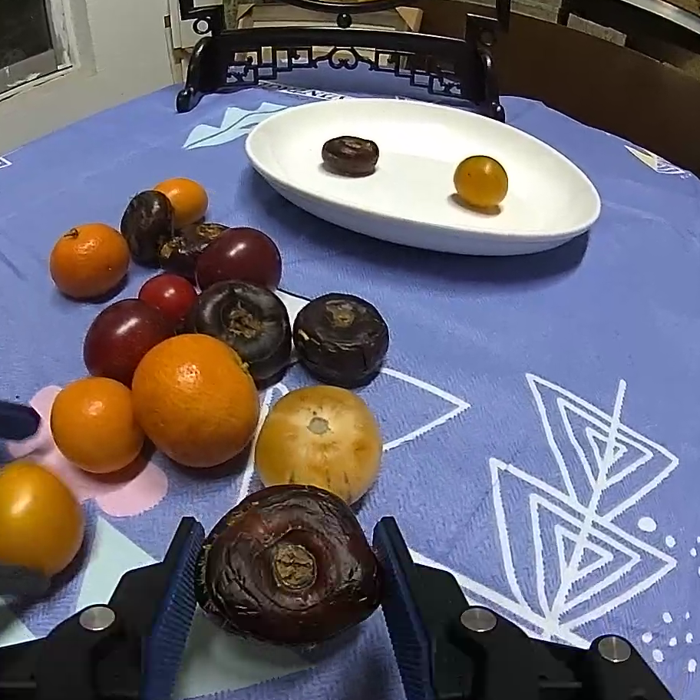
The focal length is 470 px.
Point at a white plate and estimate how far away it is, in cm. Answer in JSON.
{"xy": [450, 134], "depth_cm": 35.4}
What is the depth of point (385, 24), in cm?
96.6
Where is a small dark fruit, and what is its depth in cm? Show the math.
Location: (242, 315)
Opposite edges: (203, 291), (290, 358)
Span in pixels = √((290 - 203)² + (358 - 291)²) = 110 px
Real span ≈ 4.5 cm
Distance = focal length × real span / span in pixels = 470 × 4.5 / 110 = 19.2 cm
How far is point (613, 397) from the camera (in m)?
0.186
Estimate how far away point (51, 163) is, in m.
0.389
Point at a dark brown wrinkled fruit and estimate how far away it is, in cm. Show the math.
Location: (288, 571)
Opposite edges: (204, 610), (362, 530)
Span in pixels = √((362 - 204)² + (610 - 530)²) = 177 px
Real span ≈ 4.1 cm
Distance = focal length × real span / span in pixels = 470 × 4.1 / 177 = 10.9 cm
